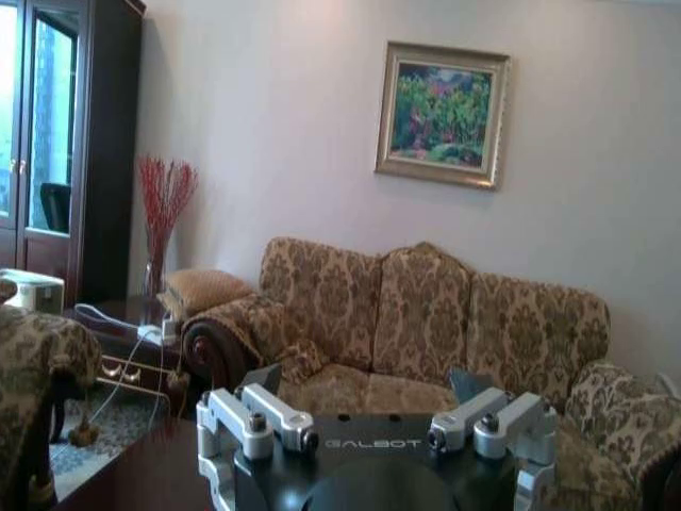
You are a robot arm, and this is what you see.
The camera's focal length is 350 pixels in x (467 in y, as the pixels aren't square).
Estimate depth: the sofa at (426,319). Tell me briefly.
Close to 2.05 m.
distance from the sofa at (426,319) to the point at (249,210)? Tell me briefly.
Somewhere around 1.36 m.
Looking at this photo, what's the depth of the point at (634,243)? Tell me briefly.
Close to 2.19 m.
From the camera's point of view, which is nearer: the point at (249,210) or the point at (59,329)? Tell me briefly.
It looks like the point at (59,329) is nearer.
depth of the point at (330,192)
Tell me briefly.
The camera is 2.42 m from the point at (330,192).
